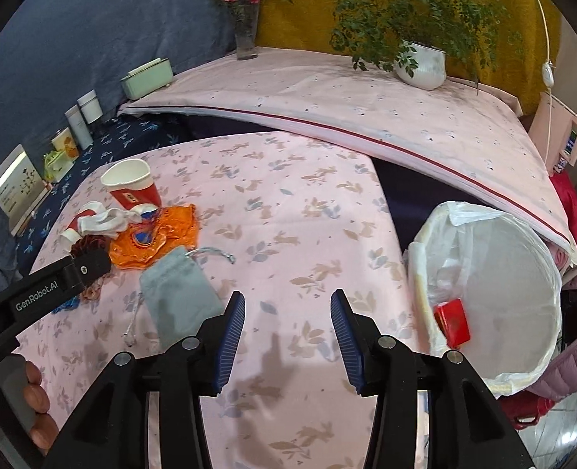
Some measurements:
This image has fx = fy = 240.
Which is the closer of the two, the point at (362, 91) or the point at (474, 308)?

the point at (474, 308)

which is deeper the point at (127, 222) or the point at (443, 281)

the point at (443, 281)

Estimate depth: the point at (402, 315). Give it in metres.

0.195 meters

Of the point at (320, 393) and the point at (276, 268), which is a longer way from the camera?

the point at (276, 268)

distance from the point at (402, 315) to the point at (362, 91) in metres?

0.493 meters

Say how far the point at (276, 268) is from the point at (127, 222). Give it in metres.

0.213 meters

